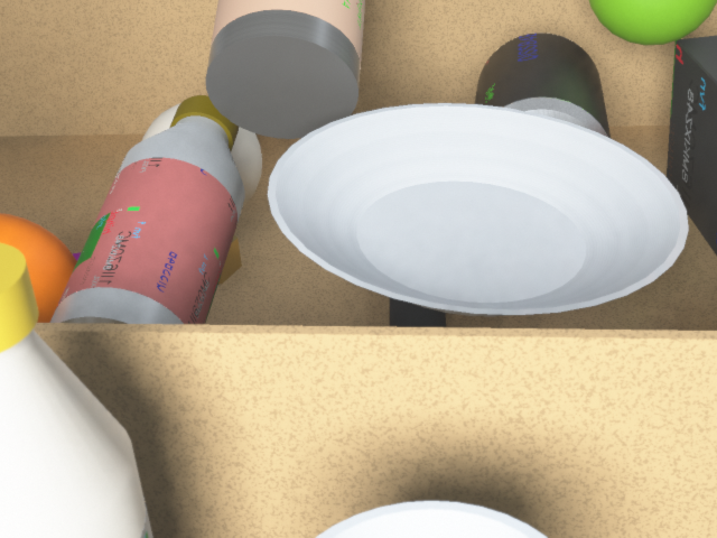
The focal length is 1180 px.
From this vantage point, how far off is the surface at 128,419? ~36.1 centimeters
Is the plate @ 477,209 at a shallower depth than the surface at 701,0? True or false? True
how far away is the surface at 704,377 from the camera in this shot ~32.5 centimeters
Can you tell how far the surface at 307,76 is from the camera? ~50.6 centimeters
